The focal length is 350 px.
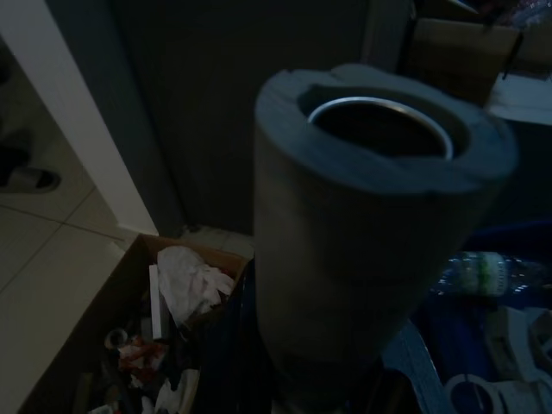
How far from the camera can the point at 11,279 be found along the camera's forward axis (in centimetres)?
73.5

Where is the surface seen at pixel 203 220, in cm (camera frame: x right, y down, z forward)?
(-15.9, 3.2, 74.6)

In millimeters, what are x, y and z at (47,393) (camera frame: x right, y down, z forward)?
(-316, 258, 479)

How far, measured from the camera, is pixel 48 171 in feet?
2.935

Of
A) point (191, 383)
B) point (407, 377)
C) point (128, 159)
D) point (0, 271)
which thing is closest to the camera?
point (407, 377)

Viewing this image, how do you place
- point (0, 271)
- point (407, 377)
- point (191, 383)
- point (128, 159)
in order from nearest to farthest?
point (407, 377) < point (191, 383) < point (128, 159) < point (0, 271)

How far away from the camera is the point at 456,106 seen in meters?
0.057

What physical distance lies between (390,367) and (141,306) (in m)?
0.627

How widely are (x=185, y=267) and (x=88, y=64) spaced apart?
33.2 cm

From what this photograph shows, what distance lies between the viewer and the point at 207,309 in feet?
1.950

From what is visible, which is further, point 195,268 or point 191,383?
point 195,268

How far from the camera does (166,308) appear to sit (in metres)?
0.579

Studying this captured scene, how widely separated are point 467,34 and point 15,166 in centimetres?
114.2

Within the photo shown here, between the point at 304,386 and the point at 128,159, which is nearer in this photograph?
the point at 304,386

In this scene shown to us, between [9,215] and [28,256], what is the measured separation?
0.470ft

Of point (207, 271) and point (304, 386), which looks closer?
point (304, 386)

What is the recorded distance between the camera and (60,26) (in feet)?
1.307

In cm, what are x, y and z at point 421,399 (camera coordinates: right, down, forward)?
(2.5, 3.4, 6.2)

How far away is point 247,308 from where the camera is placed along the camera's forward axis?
0.234ft

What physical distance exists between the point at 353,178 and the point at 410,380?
0.140 ft

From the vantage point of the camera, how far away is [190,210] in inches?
28.86

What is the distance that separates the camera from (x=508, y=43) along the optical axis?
799mm

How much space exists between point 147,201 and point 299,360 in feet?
2.039
